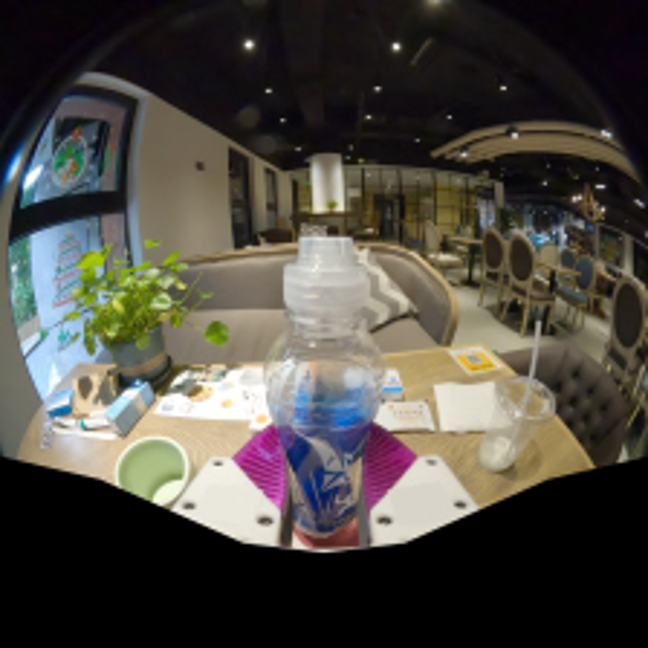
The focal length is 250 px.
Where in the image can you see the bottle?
[325,377]

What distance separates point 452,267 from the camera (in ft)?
11.475

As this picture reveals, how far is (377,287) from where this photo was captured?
1151 millimetres

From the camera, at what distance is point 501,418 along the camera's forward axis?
20.8 cm

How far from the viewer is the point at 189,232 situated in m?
2.150

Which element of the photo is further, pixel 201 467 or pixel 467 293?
pixel 467 293

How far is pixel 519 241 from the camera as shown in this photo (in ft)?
5.694

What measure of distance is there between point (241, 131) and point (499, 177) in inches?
239.27

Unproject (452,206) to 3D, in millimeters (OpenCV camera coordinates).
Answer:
(3296, -3003, 5449)

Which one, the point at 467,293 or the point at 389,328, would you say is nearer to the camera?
the point at 389,328

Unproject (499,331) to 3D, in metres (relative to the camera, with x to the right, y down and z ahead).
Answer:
(1.773, 0.088, 2.139)

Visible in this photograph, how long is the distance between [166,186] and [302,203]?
485.8 cm

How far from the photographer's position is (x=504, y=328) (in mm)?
2183

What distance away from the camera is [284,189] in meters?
5.576

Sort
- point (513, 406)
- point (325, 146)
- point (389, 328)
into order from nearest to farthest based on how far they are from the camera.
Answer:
point (513, 406) → point (389, 328) → point (325, 146)

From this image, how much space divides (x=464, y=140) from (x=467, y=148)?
0.581m

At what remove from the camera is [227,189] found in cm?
298.2

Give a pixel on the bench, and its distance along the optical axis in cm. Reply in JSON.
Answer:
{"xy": [406, 334], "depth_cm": 105.3}

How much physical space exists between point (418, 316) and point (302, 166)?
5.633 metres
